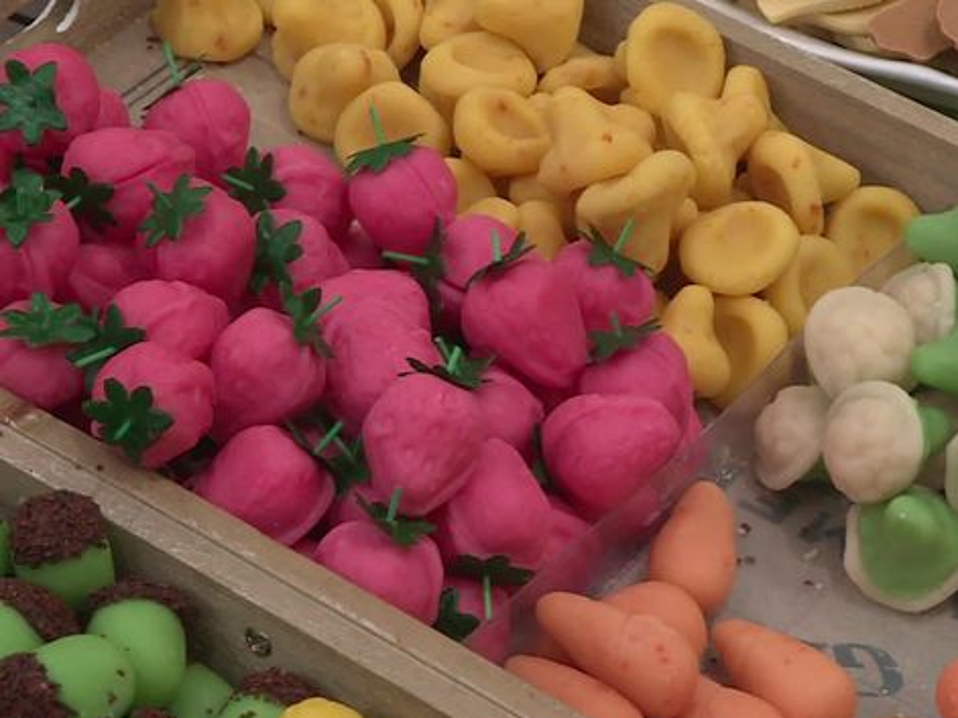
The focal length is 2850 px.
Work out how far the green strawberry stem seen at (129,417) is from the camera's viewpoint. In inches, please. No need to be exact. 23 inches.
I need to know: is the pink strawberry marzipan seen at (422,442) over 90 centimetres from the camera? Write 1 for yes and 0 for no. 0
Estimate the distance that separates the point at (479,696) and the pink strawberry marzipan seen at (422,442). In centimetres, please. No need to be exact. 6 centimetres.
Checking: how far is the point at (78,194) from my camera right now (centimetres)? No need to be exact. 64 centimetres.
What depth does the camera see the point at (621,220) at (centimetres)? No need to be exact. 68 centimetres.
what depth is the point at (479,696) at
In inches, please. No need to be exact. 22 inches.
